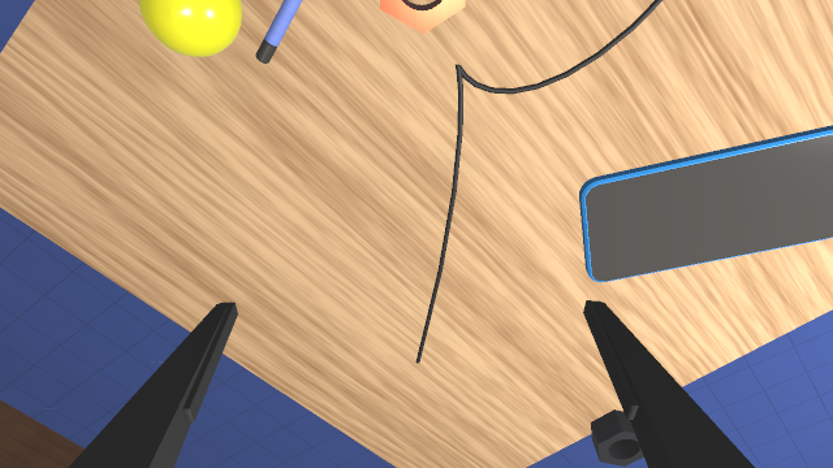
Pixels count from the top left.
Quick one: lateral offset from the jaws to the phone? right: 175 mm
Estimate how far the nut seen at (612, 432) sits to the left or right of the gripper tips. right: 153 mm
Please estimate the fingertips' distance from the ball. 161 mm
Give the along-axis distance from the fingertip plane to the nut seen at (612, 432). 131 mm
How far ahead of the fingertips is point (244, 77), measured along the gripper's pointing direction? 163 mm
